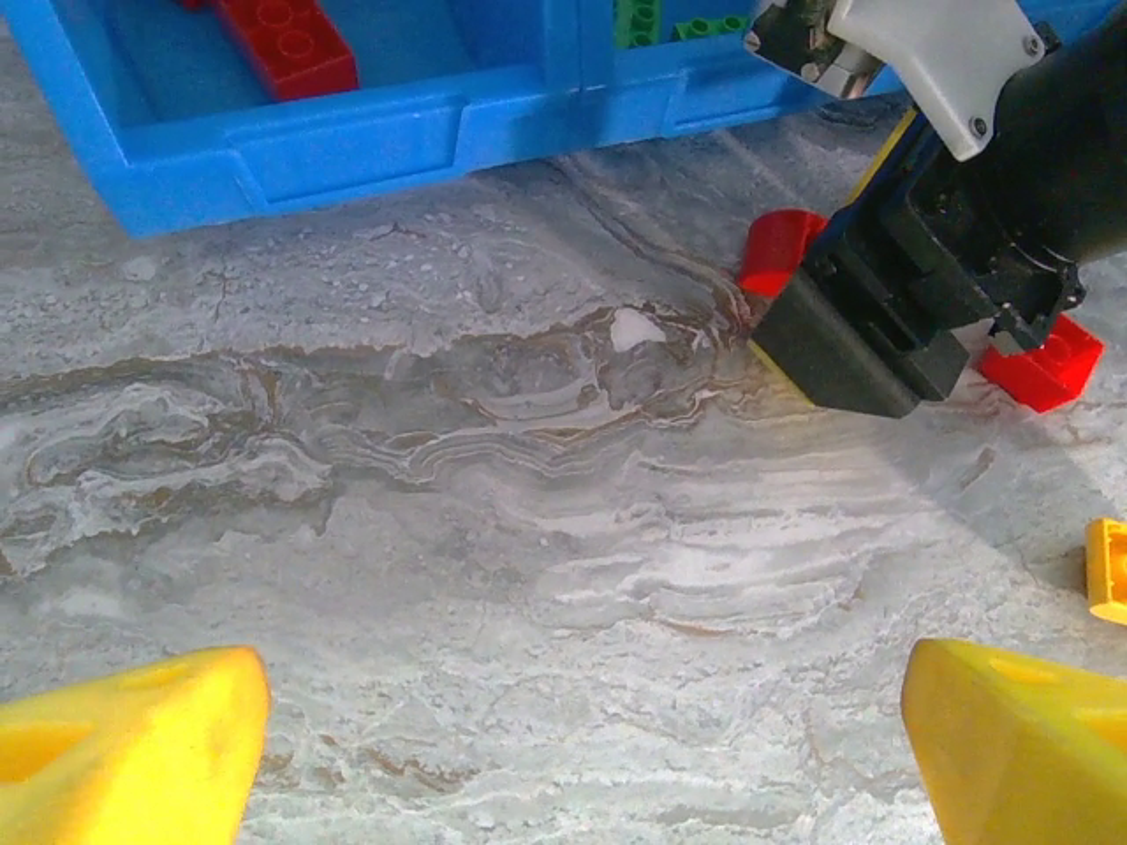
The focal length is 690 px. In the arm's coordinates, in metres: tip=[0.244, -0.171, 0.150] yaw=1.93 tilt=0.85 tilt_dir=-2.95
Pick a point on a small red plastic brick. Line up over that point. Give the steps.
Small red plastic brick: at (1046, 377)
Where the gripper would land: (501, 694)
Gap right in the picture ≈ 0.206 m
Gap up in the picture ≈ 0.115 m
Picture right, in the arm's axes = (cos(yaw), sin(yaw)) = (cos(1.93), sin(1.93)) = (-0.352, 0.936)
Picture up, in the arm's axes = (-sin(yaw), cos(yaw)) = (-0.936, -0.352)
Move = gap right · picture right + gap up · picture up = 0.206 · (-0.352, 0.936) + 0.115 · (-0.936, -0.352) = (-0.180, 0.152) m
New position = tip + move = (0.244, -0.171) + (-0.180, 0.152) = (0.064, -0.019) m
Length of the move = √((-0.180)² + 0.152²) = 0.236 m
Already lined up (within 0.02 m)? 0.236 ≥ 0.02, so no
